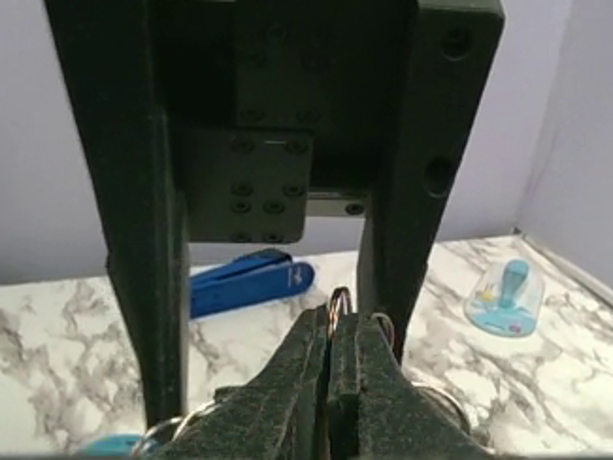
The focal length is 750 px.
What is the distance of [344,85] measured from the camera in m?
0.19

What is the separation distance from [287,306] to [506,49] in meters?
0.43

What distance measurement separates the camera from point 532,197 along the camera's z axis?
1031 mm

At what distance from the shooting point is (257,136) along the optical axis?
0.653ft

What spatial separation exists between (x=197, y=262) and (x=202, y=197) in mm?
643

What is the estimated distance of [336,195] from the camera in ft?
0.73

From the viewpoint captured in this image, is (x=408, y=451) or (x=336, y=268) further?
(x=336, y=268)

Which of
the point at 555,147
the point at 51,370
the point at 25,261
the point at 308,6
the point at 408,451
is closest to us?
the point at 408,451

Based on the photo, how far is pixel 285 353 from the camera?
116mm

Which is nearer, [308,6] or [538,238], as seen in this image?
[308,6]

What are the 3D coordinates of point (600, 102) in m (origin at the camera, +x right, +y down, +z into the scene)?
(0.367, -0.159, 0.898)

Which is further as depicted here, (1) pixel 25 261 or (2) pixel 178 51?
(1) pixel 25 261

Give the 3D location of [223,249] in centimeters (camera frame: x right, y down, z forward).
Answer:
(-9.5, 2.3, 87.9)

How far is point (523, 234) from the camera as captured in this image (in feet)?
3.43

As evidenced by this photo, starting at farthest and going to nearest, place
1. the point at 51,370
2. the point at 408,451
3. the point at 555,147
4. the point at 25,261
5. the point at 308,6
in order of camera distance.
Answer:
the point at 555,147 → the point at 25,261 → the point at 51,370 → the point at 308,6 → the point at 408,451

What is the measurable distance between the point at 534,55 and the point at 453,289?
12.94 inches

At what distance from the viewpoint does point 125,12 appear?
6.16 inches

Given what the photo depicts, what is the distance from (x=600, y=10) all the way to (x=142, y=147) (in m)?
0.85

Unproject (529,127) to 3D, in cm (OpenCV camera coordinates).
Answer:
(30.3, -14.0, 98.9)

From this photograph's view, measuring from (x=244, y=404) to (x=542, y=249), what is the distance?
953 mm

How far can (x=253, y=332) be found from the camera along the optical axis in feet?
2.41

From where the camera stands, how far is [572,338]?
79.3 cm

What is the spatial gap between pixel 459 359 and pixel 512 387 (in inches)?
2.35
